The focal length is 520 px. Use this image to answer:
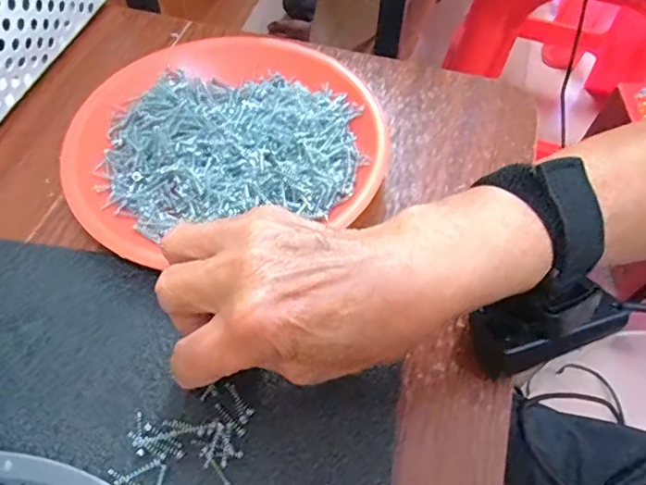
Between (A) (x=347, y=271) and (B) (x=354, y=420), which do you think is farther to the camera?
(B) (x=354, y=420)

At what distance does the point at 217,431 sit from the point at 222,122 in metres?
0.19

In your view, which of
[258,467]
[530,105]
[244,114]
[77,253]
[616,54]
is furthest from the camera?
[616,54]

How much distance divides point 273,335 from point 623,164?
174 millimetres

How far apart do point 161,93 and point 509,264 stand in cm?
25.3

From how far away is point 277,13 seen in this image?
4.647 ft

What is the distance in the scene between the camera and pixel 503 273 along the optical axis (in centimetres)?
21.2

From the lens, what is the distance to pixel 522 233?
21.4 cm

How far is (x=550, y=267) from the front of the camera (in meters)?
0.22

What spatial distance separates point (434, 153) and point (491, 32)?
1.843 feet

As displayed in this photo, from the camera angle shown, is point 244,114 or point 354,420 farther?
point 244,114

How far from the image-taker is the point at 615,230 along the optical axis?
240 mm

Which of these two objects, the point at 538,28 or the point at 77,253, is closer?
the point at 77,253

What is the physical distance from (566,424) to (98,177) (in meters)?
0.38

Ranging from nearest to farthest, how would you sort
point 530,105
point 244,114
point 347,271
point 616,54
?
point 347,271
point 244,114
point 530,105
point 616,54

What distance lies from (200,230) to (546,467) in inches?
11.99

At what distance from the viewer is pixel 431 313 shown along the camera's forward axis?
0.20m

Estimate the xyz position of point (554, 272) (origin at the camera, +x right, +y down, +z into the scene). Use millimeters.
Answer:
(100, 13, 224)

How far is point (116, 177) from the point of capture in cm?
31.7

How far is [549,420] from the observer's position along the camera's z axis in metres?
0.40

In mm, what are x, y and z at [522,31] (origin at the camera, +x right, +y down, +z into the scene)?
(397, -419, 1032)

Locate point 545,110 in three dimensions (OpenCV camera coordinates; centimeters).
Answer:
(44.8, -26.6, 104.4)

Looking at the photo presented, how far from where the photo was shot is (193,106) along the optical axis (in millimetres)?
341
